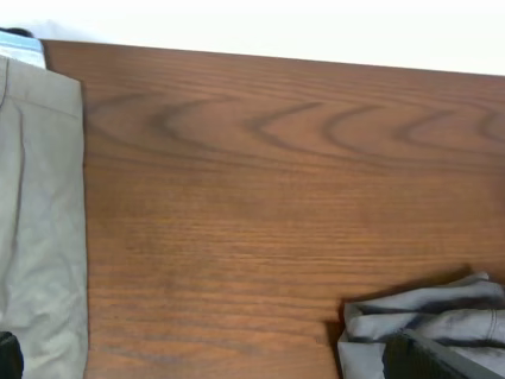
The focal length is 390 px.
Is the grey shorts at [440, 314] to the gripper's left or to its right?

right

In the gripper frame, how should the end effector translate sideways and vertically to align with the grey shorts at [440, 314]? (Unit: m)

0.25 to the right; 0.20 down

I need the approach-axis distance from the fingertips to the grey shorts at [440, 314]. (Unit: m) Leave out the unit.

0.25

